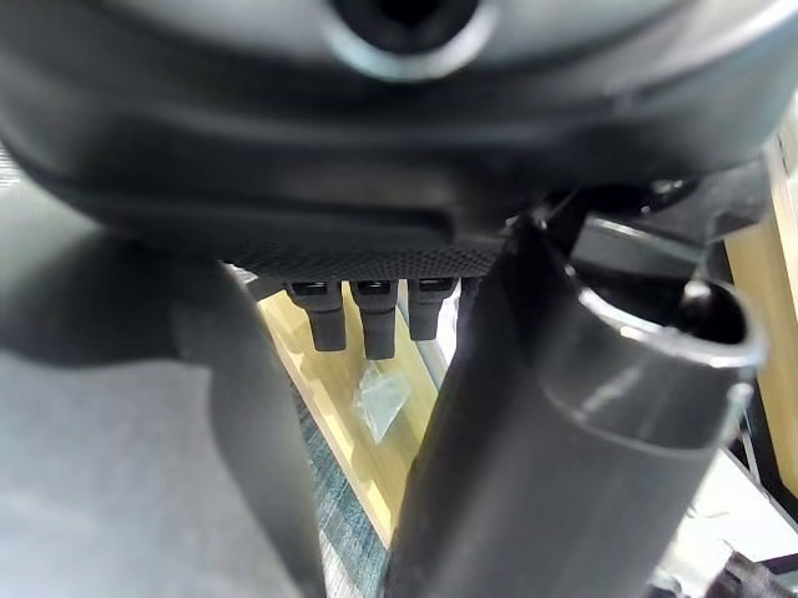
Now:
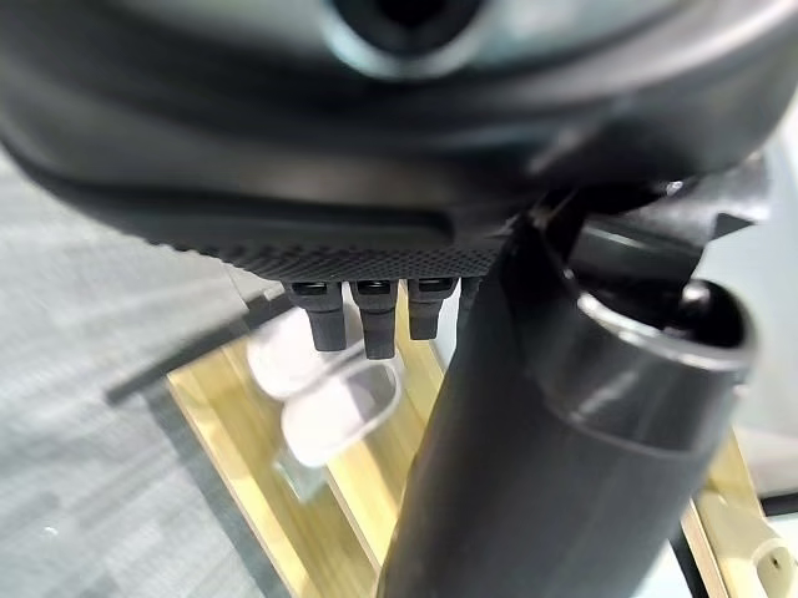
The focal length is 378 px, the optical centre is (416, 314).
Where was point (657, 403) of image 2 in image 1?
on the gripper
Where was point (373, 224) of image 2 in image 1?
on the gripper
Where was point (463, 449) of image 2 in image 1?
on the gripper
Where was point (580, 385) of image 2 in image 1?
on the gripper
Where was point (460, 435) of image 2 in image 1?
on the gripper
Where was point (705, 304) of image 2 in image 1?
on the gripper
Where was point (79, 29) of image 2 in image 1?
on the gripper
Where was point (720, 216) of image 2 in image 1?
on the gripper
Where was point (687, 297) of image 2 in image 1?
on the gripper
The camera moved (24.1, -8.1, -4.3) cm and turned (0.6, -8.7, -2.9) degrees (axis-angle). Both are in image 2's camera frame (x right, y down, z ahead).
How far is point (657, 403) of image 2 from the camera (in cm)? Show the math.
In image 1: it moves with the camera, so can't triangulate
Estimated depth ~ 5.4 cm
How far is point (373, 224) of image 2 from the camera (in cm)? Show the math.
In image 1: it moves with the camera, so can't triangulate
Estimated depth ~ 6.1 cm
